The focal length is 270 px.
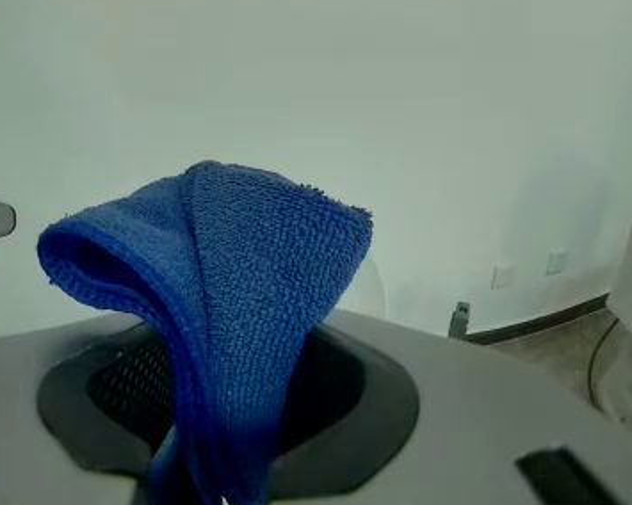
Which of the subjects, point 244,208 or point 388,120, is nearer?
point 244,208

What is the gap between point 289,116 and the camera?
0.65m

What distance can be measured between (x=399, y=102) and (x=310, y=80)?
0.795 ft

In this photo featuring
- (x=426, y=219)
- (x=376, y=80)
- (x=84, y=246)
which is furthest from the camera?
(x=426, y=219)

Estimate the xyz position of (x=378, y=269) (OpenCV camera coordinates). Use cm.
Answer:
(20.1, 5.7, 92.1)

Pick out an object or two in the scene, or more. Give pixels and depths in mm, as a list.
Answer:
- blue cloth [223, 255]: 73 mm

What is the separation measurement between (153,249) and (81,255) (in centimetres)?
2.4

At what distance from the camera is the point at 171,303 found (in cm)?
6.2

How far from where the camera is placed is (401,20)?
0.53 meters

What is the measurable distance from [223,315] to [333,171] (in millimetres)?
718

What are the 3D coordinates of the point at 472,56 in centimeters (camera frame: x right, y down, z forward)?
(45.4, -47.0, 58.0)

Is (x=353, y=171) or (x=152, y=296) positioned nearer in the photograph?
(x=152, y=296)

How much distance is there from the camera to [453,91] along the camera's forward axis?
0.63 m

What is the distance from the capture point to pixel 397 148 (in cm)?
71.2

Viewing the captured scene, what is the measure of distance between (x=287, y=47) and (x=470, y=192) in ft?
2.19

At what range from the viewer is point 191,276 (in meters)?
0.07

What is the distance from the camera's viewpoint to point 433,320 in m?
1.06

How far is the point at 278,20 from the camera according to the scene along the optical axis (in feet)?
1.68
